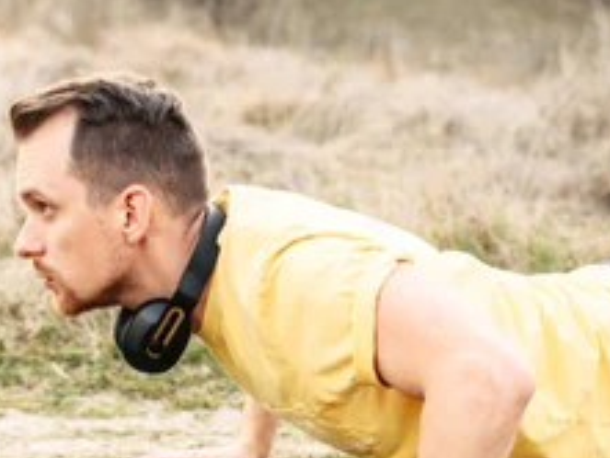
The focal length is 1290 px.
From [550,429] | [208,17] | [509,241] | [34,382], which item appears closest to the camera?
[550,429]

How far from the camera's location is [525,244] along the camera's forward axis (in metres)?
6.49

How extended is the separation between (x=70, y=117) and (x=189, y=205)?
278 mm

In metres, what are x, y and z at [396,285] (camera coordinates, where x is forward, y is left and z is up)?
(2.34, -0.16, -0.10)

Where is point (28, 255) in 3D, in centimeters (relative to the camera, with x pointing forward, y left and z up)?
(261, 52, -5)

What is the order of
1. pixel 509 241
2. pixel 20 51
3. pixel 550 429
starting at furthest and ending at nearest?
pixel 20 51, pixel 509 241, pixel 550 429

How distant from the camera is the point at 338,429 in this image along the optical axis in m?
2.55

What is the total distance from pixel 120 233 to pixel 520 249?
13.6ft

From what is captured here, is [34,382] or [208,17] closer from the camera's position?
[34,382]

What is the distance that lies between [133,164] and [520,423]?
2.94ft

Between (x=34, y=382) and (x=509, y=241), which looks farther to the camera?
(x=509, y=241)

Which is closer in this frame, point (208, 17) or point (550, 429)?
point (550, 429)

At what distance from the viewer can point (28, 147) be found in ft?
8.62

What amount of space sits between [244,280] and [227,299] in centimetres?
7

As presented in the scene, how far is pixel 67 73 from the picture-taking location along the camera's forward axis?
36.3 feet

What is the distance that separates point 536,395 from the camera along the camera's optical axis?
2.57 m

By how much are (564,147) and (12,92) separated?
4046 mm

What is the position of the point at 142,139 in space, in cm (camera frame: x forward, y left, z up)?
(259, 31, 17)

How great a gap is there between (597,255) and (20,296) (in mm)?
2791

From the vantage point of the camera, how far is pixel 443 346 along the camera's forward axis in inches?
88.8

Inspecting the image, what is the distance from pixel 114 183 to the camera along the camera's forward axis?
8.46 feet

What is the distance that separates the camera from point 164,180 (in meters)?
2.60

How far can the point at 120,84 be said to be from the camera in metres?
2.59
